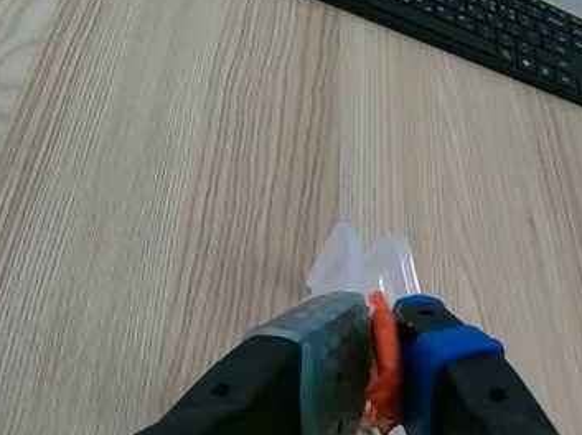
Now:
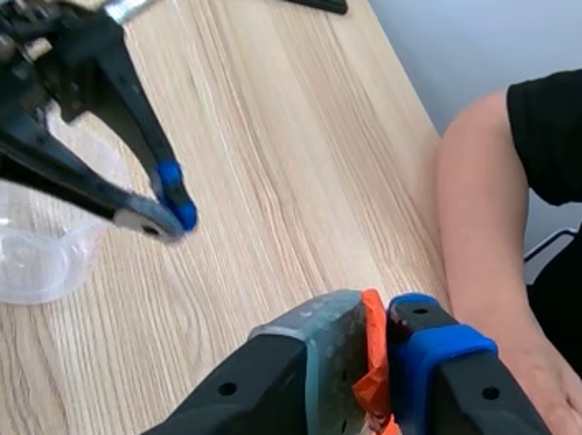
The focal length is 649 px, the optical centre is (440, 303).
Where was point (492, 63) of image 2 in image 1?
out of view
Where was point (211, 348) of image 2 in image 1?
out of view
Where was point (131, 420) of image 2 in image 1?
out of view
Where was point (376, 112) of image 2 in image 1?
out of view
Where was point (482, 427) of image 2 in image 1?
on the gripper
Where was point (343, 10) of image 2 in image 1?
out of view
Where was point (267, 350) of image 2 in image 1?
on the gripper
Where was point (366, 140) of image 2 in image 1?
out of view
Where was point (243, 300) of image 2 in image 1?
out of view
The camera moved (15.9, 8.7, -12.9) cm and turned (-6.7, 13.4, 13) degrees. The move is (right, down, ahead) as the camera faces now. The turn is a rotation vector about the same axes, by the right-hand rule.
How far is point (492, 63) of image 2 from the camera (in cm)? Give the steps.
Same point in image 1: out of view, so can't triangulate
Estimated depth ≈ 87.7 cm
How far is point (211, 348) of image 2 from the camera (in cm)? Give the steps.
Same point in image 1: out of view, so can't triangulate
Estimated depth ≈ 43.2 cm
